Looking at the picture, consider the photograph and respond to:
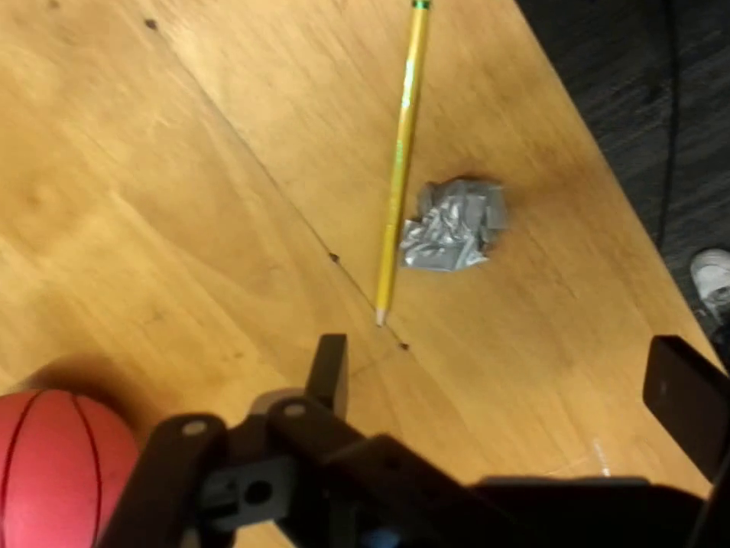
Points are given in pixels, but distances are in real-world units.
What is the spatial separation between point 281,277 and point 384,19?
0.146 meters

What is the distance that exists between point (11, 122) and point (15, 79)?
0.076 ft

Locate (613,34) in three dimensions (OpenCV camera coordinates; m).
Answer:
(0.463, -0.447, 1.024)

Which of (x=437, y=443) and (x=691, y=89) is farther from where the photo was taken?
(x=691, y=89)

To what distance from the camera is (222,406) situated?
365mm

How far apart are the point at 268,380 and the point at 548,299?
17.5 cm

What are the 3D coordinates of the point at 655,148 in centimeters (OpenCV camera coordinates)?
(58.2, -25.1, 109.6)

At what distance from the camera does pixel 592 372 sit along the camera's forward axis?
1.046ft

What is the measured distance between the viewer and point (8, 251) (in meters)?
0.337

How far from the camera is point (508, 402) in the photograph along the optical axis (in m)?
0.336

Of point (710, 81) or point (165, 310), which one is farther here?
point (710, 81)

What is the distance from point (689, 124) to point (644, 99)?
0.344ft

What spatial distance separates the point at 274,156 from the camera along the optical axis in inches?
11.49

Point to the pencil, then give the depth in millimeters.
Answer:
(400,161), 281 millimeters

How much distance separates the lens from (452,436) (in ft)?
1.155

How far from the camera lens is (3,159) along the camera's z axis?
12.35 inches

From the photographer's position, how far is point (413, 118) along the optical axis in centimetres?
27.4
